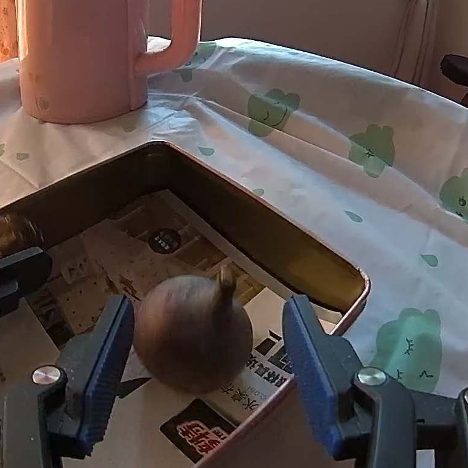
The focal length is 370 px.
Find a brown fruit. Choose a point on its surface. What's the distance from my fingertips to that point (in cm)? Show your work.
Where the fingertips would meet: at (208, 310), depth: about 12.9 cm
Brown fruit: at (193, 333), depth: about 13.1 cm
Ahead = object depth - fingertip depth = 13.1 - 12.9 = 0.2 cm
Right of the fingertips: about -0.6 cm
Down from the fingertips: about 0.9 cm
Straight-line distance = sqrt(ahead^2 + right^2 + down^2) = sqrt(0.2^2 + (-0.6)^2 + 0.9^2) = 1.1 cm
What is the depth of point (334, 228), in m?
0.23
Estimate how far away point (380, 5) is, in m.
1.61
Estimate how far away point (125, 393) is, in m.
0.15
